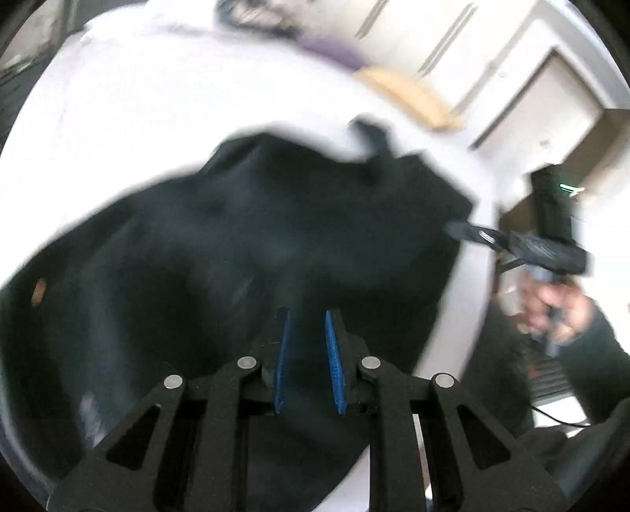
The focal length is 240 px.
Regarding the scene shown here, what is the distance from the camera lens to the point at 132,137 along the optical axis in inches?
8.88

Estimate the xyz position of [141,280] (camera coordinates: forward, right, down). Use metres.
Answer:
(0.167, -0.139, 0.019)

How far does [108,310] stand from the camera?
14.3cm

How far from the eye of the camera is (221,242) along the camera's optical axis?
8.18 inches

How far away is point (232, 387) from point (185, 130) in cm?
32.8

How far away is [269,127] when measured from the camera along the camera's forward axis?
1.114 feet

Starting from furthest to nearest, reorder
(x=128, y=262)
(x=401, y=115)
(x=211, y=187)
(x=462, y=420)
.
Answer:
(x=401, y=115)
(x=211, y=187)
(x=128, y=262)
(x=462, y=420)

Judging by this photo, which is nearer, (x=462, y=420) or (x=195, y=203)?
(x=462, y=420)

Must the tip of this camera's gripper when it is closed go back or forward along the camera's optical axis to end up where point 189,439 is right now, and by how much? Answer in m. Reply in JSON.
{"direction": "back", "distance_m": 0.078}

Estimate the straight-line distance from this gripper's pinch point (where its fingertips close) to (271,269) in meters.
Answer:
0.087

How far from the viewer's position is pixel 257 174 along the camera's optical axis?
25.4 centimetres

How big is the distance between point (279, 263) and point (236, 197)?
0.086 meters

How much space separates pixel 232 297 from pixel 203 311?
0.088ft

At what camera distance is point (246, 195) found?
24.1cm

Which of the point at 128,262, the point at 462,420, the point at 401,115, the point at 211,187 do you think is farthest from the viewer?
the point at 401,115

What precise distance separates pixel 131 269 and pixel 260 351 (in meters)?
0.158

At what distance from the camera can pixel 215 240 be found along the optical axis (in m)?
0.207

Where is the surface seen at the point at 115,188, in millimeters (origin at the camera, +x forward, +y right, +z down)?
(189, -205, -72)

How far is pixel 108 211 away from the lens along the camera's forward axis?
0.177 meters

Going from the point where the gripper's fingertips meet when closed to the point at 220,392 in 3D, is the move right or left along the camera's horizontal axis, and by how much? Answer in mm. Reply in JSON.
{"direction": "left", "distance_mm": 27}

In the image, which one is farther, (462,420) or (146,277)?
(146,277)

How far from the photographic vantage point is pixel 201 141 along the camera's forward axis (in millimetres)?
269

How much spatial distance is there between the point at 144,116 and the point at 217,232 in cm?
24.3

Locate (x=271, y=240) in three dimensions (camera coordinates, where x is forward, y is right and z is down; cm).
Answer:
(22.1, -3.5, -1.5)

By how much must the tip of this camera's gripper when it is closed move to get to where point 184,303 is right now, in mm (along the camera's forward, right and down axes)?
(43, -99, 2)

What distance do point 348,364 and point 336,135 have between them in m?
0.420

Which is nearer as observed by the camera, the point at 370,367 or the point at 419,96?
the point at 370,367
